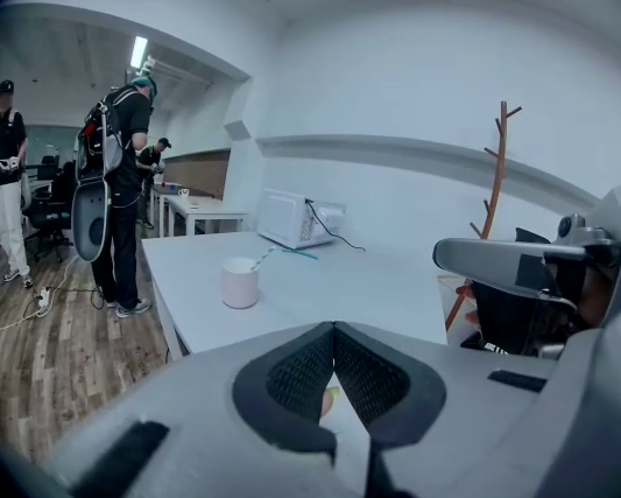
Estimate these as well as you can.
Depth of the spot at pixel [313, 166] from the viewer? 137.4cm.
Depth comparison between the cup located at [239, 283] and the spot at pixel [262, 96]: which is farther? The spot at pixel [262, 96].
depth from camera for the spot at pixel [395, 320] 41.9cm.
